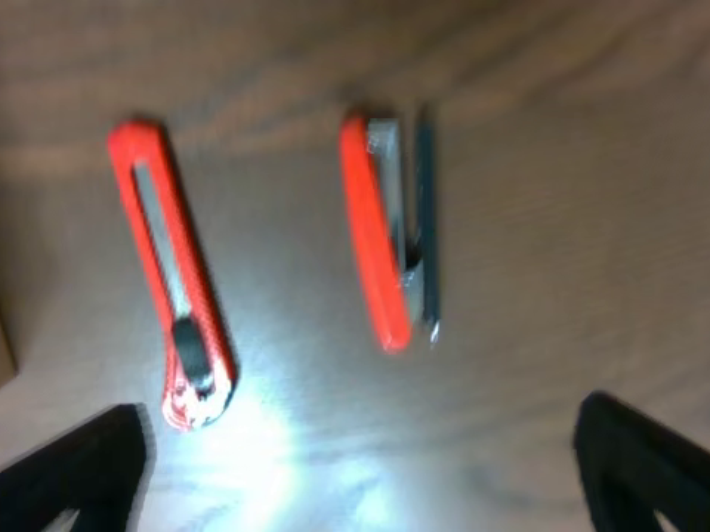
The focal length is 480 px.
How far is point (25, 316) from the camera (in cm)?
23.5
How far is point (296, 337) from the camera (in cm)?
24.0
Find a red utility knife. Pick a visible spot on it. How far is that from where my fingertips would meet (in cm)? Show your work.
Where the fingertips would meet: pixel (351, 440), depth ≈ 9.5 cm
Red utility knife: pixel (200, 364), depth ≈ 23.1 cm
Ahead = object depth - fingertip depth = 23.1 - 9.5 = 13.6 cm
Right of the fingertips ≈ -7.3 cm
Down from the fingertips ≈ 1.4 cm
Straight-line distance = √(ahead² + right² + down²) = √(13.6² + (-7.3)² + 1.4²) = 15.5 cm
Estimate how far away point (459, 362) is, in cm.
24.5
